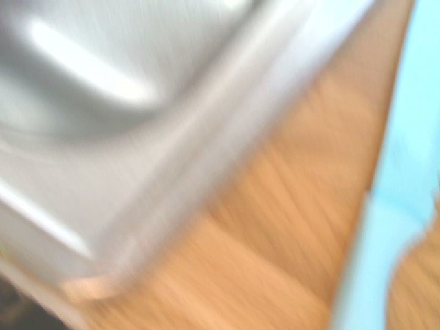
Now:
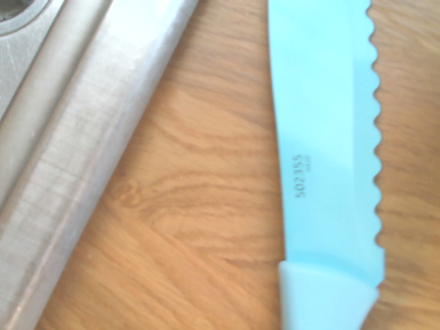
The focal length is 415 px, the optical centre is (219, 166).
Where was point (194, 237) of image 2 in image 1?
[308, 164]
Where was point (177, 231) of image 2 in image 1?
[298, 157]
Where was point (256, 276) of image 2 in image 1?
[344, 198]
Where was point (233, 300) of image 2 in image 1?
[324, 210]
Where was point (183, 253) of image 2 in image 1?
[299, 172]
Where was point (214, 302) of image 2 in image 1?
[311, 209]
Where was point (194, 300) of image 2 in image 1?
[298, 204]
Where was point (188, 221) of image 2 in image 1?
[307, 152]
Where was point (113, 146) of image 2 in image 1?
[276, 91]
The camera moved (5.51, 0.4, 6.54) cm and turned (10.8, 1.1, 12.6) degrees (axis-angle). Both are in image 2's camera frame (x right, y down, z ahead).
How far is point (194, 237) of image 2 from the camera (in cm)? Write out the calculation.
In image 1: (308, 164)
Lens distortion: small
Without the rotation = (308, 164) rotated by (-10.8, -1.1, -12.6) degrees = (307, 223)
Disparity in x = 307 − 194 = 113 px
Pixels from centre = 307 − 219 = 88 px
Depth = (focal length × move right − pixels from centre × move ahead) ÷ disparity = (415 × 5.51 − 88 × 6.54) ÷ 113 = (2286.65 − 575.52) ÷ 113 = 1711.13 ÷ 113 = 15.1 cm
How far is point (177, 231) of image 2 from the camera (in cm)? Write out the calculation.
In image 1: (298, 157)
Lens distortion: small
Without the rotation = (298, 157) rotated by (-10.8, -1.1, -12.6) degrees = (295, 219)
Disparity in x = 295 − 177 = 118 px
Pixels from centre = 295 − 219 = 76 px
Depth = (focal length × move right − pixels from centre × move ahead) ÷ disparity = (415 × 5.51 − 76 × 6.54) ÷ 118 = (2286.65 − 497.04) ÷ 118 = 1789.61 ÷ 118 = 15.2 cm
